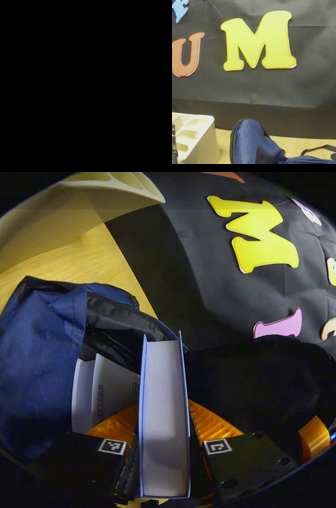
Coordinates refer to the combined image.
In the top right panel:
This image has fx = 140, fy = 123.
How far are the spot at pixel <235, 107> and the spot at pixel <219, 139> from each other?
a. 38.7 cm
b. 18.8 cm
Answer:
b
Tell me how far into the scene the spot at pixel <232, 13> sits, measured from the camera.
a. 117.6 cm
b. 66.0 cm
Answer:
b
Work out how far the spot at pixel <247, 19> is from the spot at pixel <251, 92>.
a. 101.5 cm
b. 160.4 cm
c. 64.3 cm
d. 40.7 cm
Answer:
d
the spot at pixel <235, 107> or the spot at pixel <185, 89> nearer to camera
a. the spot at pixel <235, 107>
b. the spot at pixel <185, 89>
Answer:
a
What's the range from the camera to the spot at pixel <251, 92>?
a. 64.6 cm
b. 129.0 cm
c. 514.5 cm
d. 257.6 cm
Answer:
a
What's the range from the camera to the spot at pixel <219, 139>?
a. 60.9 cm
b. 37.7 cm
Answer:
a
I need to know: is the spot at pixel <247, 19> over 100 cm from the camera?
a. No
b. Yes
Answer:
a
